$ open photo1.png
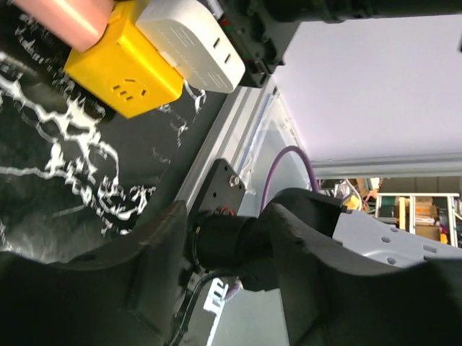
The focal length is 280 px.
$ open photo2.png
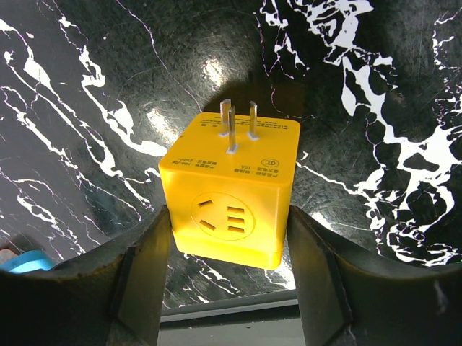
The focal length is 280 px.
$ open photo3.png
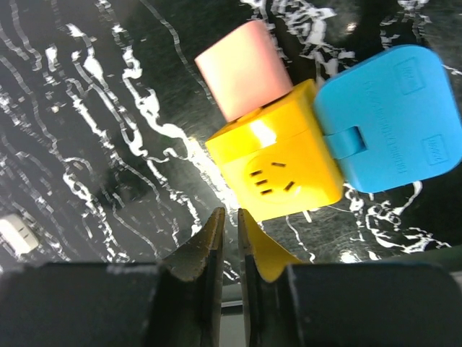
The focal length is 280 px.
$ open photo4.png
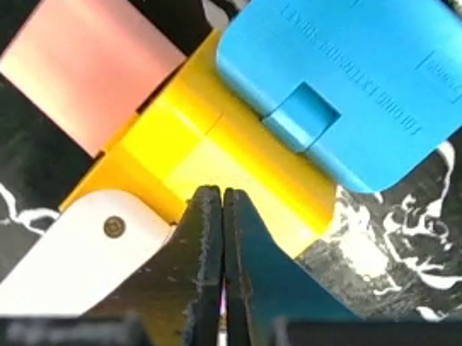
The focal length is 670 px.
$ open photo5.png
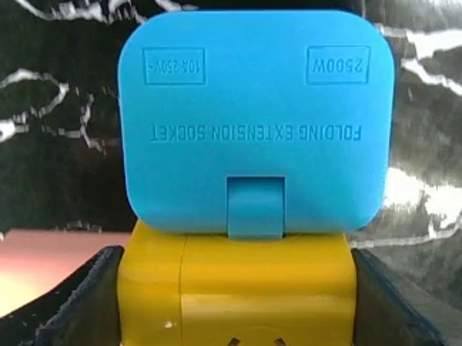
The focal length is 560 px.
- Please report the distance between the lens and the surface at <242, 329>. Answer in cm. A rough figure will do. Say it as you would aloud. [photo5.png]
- thirteen centimetres
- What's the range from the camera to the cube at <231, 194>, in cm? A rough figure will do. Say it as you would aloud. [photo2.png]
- twelve centimetres
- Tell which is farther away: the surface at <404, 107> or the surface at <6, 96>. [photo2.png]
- the surface at <6, 96>
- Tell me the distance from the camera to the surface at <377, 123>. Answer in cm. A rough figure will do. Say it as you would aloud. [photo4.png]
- eighteen centimetres
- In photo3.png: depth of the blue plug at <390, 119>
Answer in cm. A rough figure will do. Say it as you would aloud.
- thirteen centimetres
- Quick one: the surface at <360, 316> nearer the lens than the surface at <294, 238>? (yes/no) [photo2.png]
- yes
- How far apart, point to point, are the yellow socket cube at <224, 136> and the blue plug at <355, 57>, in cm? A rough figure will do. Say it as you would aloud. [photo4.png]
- four centimetres
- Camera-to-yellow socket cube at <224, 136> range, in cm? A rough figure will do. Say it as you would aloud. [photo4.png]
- eighteen centimetres
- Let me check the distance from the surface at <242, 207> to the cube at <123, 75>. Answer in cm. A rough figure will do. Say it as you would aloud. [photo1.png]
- twenty-six centimetres
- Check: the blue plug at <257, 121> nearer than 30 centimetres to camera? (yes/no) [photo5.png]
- yes
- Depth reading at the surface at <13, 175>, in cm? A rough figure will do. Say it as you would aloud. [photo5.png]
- twenty centimetres
